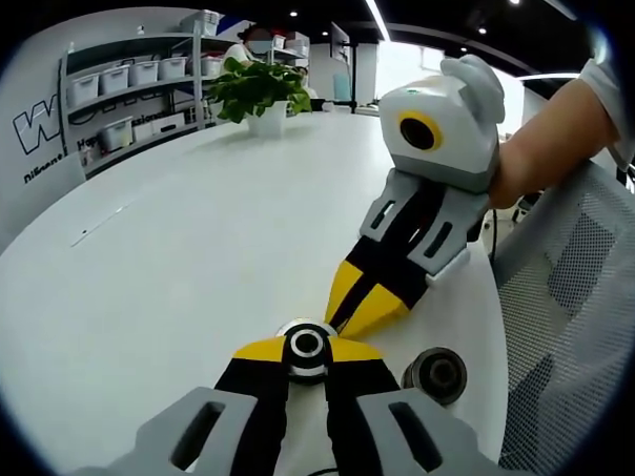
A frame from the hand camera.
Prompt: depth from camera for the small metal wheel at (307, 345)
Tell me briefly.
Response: 4.9 inches or so.

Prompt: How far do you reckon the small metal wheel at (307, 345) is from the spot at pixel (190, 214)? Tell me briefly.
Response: 9.7 inches or so.

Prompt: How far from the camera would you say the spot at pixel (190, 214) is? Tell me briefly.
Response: Somewhere near 10.8 inches.

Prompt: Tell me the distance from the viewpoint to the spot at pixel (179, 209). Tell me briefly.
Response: Around 11.3 inches.

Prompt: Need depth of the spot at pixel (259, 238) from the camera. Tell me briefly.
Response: About 9.3 inches.

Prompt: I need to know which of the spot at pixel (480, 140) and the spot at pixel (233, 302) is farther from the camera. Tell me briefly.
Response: Looks like the spot at pixel (233, 302).

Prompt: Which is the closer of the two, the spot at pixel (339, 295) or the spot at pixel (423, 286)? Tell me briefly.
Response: The spot at pixel (423, 286).

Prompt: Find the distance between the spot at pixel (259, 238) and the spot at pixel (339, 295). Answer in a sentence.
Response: It's about 5.0 inches.

